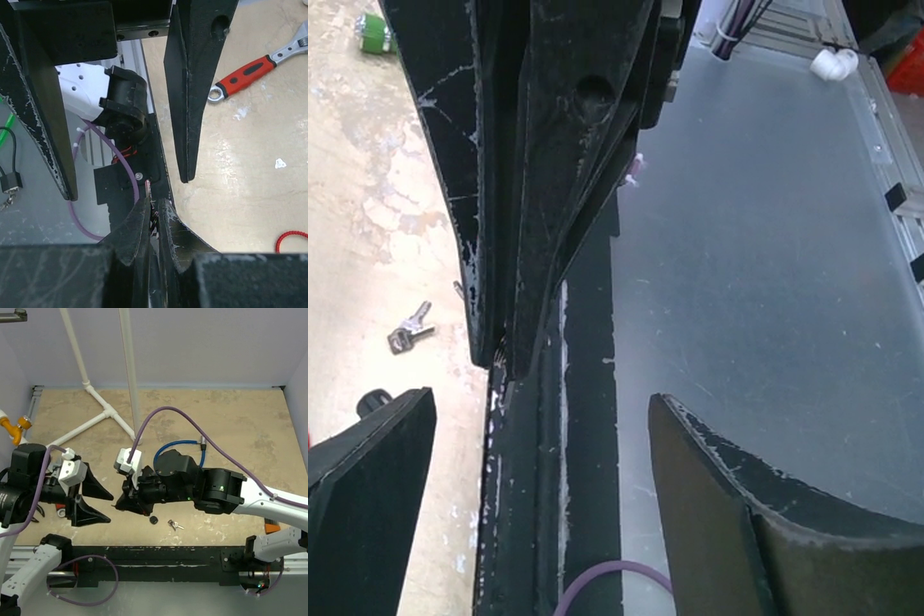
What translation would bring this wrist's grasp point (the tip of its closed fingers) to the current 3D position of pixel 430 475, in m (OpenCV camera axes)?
(-0.125, 0.106, 0.272)

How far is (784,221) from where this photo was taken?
2.255 feet

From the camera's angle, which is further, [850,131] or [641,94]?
[850,131]

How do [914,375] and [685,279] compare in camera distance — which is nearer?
[685,279]

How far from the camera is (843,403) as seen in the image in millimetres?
580

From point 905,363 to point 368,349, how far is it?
56.2 centimetres

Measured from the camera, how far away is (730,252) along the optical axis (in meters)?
0.632

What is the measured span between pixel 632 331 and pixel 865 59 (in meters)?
0.717

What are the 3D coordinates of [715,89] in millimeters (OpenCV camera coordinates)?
(136, -303, 778)

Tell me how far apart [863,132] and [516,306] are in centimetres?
84.6

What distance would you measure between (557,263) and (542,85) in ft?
0.170

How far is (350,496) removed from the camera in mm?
87

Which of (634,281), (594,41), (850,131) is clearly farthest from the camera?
(850,131)

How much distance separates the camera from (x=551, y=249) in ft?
0.411

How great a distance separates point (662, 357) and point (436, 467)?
23.0 cm

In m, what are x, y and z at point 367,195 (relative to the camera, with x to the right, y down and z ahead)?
(-0.244, -0.110, 0.521)

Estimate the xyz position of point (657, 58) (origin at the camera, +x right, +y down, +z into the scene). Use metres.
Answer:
(0.010, -0.060, 0.135)

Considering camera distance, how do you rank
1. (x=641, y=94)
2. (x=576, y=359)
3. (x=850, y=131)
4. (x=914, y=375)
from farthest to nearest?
(x=850, y=131), (x=914, y=375), (x=576, y=359), (x=641, y=94)

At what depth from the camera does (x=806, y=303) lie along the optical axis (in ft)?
2.073

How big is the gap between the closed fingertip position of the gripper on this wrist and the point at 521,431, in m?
0.325

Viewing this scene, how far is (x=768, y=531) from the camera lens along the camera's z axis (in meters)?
0.066

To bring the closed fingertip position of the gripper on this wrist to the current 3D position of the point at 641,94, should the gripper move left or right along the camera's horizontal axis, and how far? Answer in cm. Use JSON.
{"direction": "right", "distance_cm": 2.7}

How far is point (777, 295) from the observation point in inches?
24.52

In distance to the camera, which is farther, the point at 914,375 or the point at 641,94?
the point at 914,375

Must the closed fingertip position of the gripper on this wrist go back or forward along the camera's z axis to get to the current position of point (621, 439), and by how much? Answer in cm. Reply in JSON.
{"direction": "forward", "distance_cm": 33.2}

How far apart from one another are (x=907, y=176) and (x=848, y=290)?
0.264m

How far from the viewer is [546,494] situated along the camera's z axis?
436mm
